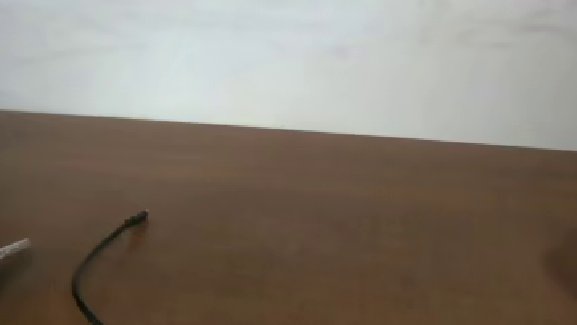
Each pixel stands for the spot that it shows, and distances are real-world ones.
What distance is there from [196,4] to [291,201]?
0.27 m

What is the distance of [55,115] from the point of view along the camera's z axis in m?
0.71

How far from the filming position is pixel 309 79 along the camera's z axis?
62.0cm

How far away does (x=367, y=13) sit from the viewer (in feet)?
1.89

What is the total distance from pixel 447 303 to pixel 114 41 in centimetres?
50.0

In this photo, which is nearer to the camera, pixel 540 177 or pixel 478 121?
pixel 540 177

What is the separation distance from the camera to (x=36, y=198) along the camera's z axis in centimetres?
50.7

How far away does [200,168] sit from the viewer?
55.9 cm

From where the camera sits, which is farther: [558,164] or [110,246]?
[558,164]

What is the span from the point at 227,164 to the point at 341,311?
0.25 meters

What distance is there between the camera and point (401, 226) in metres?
0.46

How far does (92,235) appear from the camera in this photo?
447mm

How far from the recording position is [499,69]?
1.870 feet

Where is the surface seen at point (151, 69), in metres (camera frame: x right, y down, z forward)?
(-0.169, -0.114, 0.657)

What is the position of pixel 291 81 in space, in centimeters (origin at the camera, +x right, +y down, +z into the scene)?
(0.4, -9.5, 62.5)

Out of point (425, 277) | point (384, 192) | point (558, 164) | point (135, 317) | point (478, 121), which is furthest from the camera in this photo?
point (478, 121)

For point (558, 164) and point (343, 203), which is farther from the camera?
point (558, 164)

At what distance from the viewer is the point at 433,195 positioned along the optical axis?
502mm

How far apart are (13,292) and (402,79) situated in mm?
439

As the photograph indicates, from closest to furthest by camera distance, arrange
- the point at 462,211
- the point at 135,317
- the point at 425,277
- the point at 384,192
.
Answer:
the point at 135,317 → the point at 425,277 → the point at 462,211 → the point at 384,192

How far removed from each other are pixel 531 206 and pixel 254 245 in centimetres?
26.1

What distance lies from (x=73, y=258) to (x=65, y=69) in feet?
1.14

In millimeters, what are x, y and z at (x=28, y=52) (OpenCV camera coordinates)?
(-334, -141, 683)
